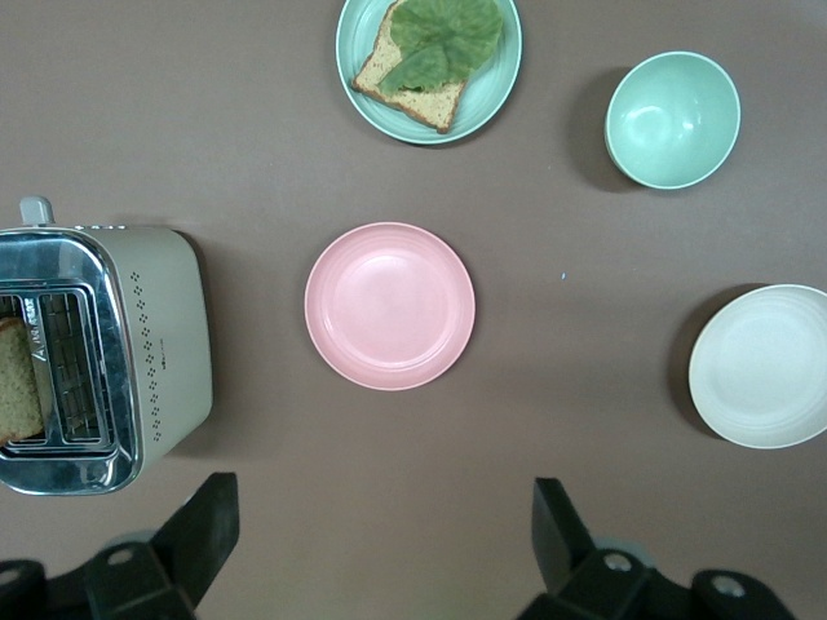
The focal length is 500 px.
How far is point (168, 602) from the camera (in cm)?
8.6
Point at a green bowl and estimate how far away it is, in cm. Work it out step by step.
Position in the image: (673, 116)
Endpoints: (672, 52), (672, 189)
Apparent span = 189 - 52 = 137 px
Real span ~ 13.6 cm
Distance from the camera = focal length * real span / apparent span = 500 * 13.6 / 137 = 49.6 cm
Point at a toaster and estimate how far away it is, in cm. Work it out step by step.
Position in the image: (107, 297)
Endpoints: (105, 226), (105, 492)
Apparent span = 492 - 226 = 266 px
Real span ~ 25.6 cm
Distance from the camera = focal length * real span / apparent span = 500 * 25.6 / 266 = 48.1 cm
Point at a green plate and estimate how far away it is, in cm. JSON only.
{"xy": [489, 87], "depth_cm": 54.7}
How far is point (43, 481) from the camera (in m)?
0.47
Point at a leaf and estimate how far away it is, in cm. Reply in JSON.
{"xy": [446, 39], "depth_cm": 52.0}
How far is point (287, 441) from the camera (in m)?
0.63
